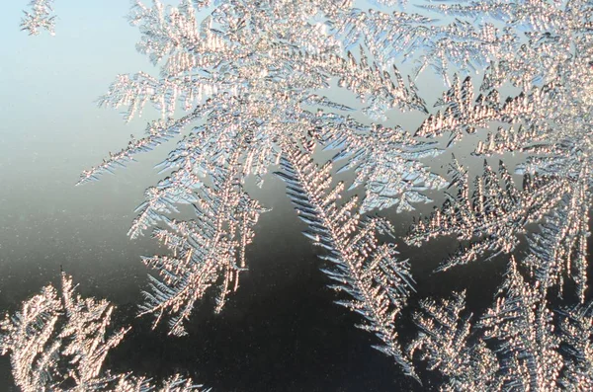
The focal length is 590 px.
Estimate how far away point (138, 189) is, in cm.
7.9
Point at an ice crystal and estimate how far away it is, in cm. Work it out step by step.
Pixel: (351, 251)
Edges: (290, 146), (416, 377)
Size in the image = sqrt((416 - 290)^2 + (377 - 146)^2) = 263 px
True size ≈ 3.5 cm
Depth = focal length * true size / size in the image = 590 * 3.5 / 263 = 7.9 cm
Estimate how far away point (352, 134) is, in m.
0.079
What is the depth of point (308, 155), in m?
0.079
